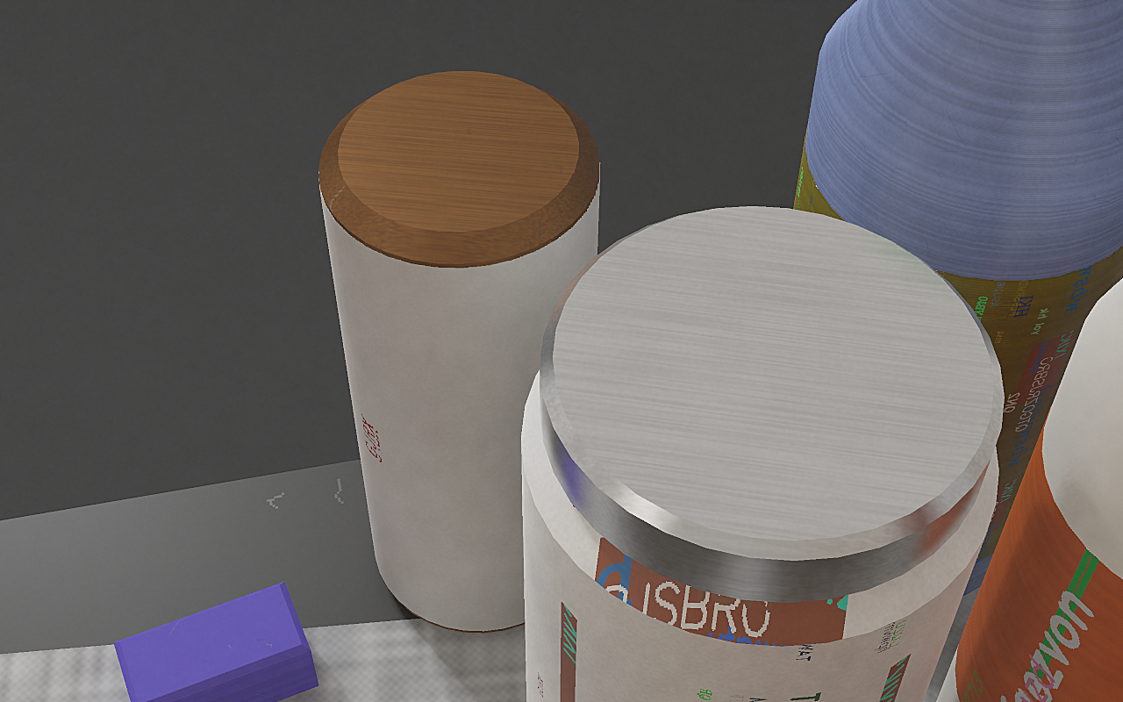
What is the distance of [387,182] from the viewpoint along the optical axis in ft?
0.925

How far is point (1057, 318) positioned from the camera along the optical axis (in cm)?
30.3

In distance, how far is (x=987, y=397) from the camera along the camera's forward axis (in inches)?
9.15

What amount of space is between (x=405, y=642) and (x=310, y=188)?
3.393 feet

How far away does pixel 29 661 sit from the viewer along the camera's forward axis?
368 millimetres

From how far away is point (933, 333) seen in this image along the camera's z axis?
24.1cm

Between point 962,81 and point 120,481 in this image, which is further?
point 120,481

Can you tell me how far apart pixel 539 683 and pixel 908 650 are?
0.073m

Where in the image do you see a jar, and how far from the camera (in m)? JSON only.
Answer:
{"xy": [754, 466], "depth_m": 0.224}

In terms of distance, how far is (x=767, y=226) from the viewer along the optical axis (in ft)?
0.840

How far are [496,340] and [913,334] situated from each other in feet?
0.275

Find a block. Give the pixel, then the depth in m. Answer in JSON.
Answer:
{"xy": [222, 654], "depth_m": 0.348}

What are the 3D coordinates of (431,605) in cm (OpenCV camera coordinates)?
(-3.1, 6.0, 36.4)

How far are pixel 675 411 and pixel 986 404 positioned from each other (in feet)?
0.153

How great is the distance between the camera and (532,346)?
297 millimetres

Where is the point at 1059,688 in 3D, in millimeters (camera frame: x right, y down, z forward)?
(90, 61, 278)

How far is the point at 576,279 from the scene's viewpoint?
0.249m

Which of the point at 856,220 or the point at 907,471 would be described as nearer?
the point at 907,471

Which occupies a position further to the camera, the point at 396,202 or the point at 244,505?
the point at 244,505
